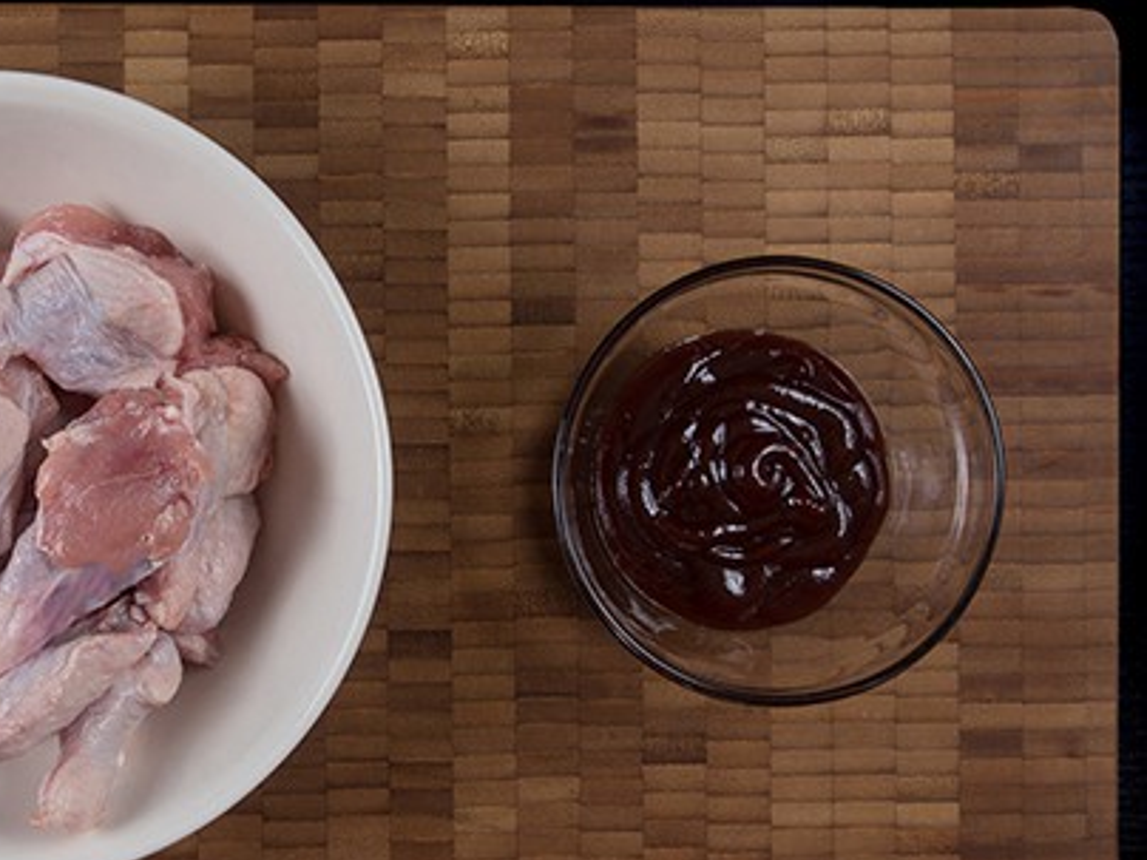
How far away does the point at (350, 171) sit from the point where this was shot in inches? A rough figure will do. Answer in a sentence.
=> Along the camera's viewing axis, the point at (350, 171) is 31 inches out.
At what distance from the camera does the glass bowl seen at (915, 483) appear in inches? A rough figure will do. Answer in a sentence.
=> The z-distance from the camera to the glass bowl seen at (915, 483) is 30 inches.
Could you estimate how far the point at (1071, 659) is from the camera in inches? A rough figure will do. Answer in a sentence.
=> The point at (1071, 659) sits 32 inches from the camera.
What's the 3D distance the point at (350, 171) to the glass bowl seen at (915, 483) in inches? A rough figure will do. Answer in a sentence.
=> The point at (350, 171) and the glass bowl seen at (915, 483) are 8 inches apart.
